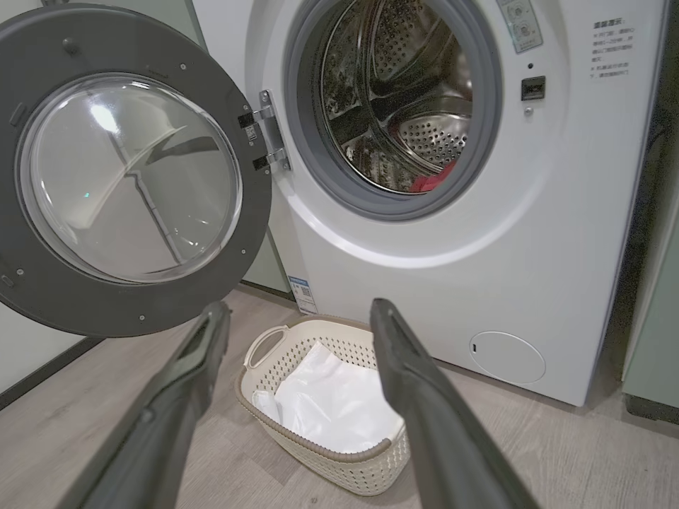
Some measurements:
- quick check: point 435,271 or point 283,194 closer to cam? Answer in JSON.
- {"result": "point 435,271"}
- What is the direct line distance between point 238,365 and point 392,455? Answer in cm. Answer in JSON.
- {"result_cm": 49.4}
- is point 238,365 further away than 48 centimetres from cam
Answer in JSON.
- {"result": true}
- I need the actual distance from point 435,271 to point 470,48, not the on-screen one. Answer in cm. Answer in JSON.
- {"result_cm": 31.1}
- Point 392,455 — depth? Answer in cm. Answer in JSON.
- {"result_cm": 43.0}
